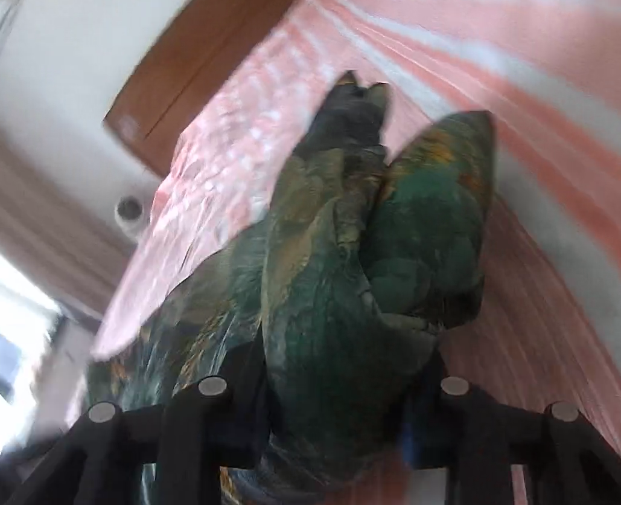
The picture puts the wooden headboard at <235, 16> at a depth of 141.2 centimeters.
The scene depth at the garment at <324, 287> is 8.5 centimeters.
The camera sees the surface at <177, 220> at a depth of 99.3 centimeters.
In this image, the depth of the surface at <532, 105> is roughly 21.9 centimeters.
The estimated depth of the surface at <553, 423> from the camera is 6.4 centimeters.
